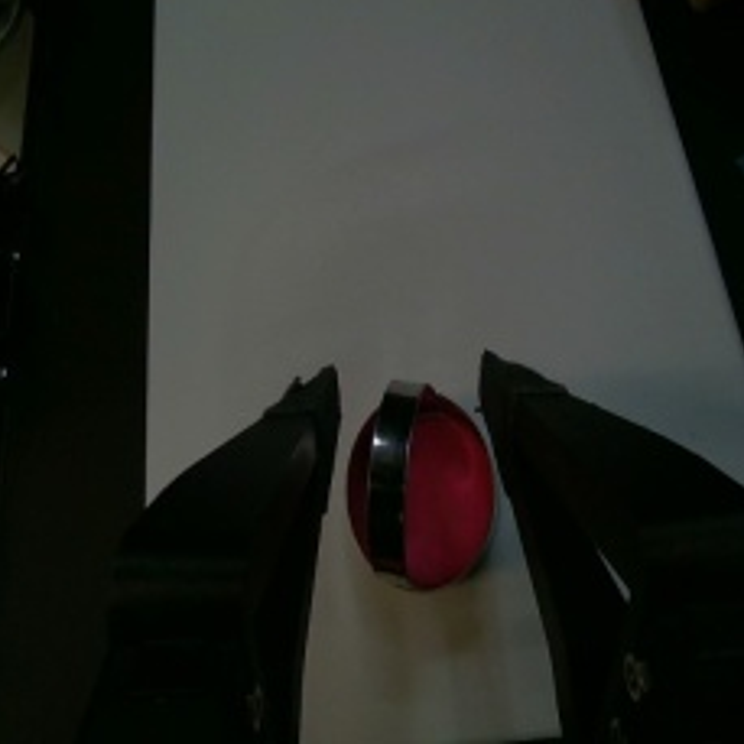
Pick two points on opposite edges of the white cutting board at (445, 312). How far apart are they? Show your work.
Actual span ≈ 24.9 cm
Edge pixels: (150, 402), (707, 234)
Span in the image = √((707 - 150)² + (402 - 234)²) = 582 px
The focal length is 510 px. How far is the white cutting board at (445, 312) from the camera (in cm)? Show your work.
Depth = focal length × actual span / span in the image = 510 × 24.9 / 582 = 21.8 cm
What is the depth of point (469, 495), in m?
0.175
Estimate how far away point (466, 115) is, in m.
0.231
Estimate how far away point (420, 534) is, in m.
0.167
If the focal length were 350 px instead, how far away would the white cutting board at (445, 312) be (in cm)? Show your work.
Depth = focal length × actual span / span in the image = 350 × 24.9 / 582 = 15.0 cm
